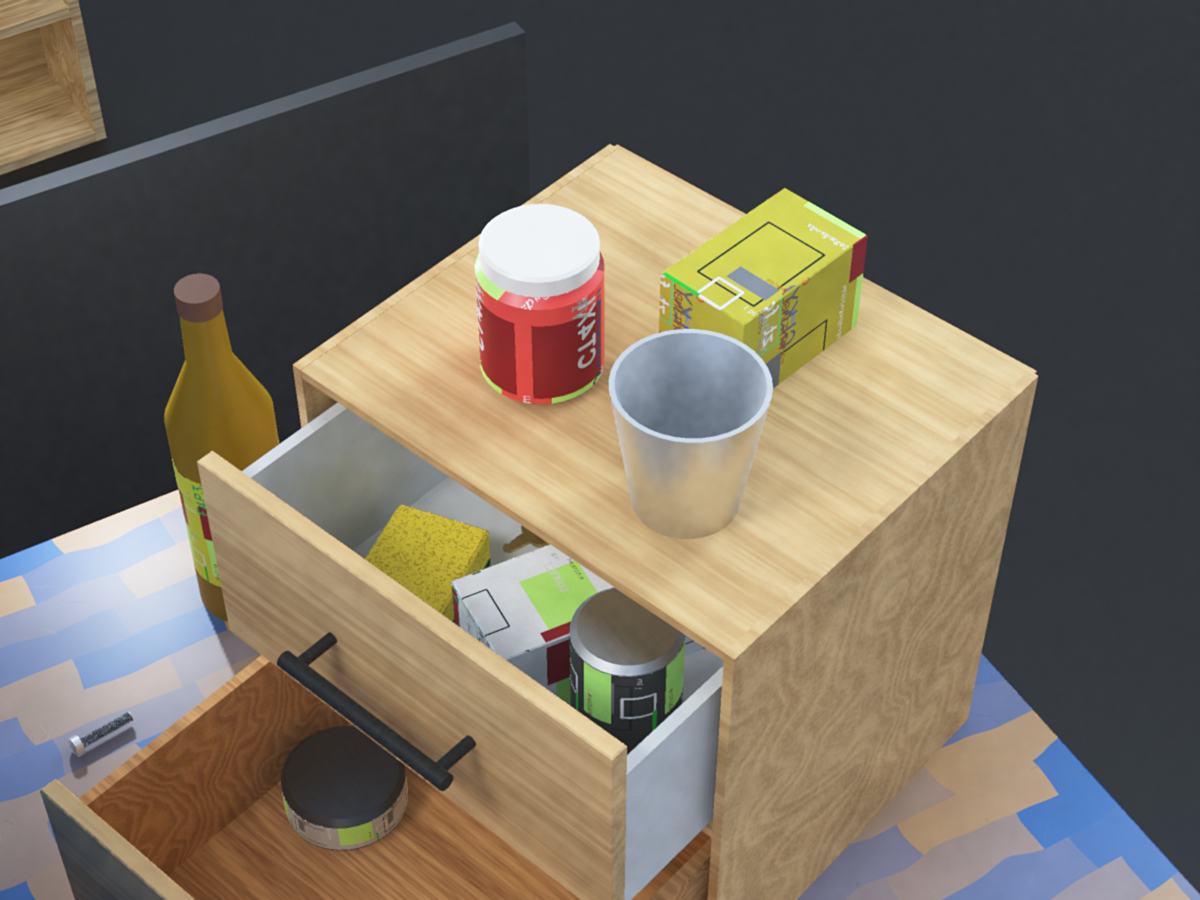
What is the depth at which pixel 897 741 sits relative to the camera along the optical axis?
1.422 metres

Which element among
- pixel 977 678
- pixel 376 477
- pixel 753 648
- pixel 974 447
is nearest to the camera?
pixel 753 648

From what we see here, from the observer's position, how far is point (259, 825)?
145.0 centimetres

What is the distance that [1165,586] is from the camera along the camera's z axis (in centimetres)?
267.2

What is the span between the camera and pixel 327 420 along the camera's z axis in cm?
131.0

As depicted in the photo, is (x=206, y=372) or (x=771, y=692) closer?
(x=771, y=692)

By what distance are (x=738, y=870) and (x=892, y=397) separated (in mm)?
306

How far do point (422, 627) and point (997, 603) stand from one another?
1609 millimetres

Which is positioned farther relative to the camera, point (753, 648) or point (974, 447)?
point (974, 447)

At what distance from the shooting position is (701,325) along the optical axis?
123.6 centimetres

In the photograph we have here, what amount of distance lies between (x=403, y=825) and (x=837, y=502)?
428 mm

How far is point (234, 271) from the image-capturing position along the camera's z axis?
1.923 m

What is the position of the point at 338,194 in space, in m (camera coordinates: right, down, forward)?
(-0.239, -0.233, 1.928)

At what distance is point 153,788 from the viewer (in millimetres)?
1358

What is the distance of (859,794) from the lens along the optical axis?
4.640 feet

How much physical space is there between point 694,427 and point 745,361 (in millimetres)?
63

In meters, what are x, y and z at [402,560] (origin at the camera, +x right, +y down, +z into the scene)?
(-0.126, 0.071, 1.353)
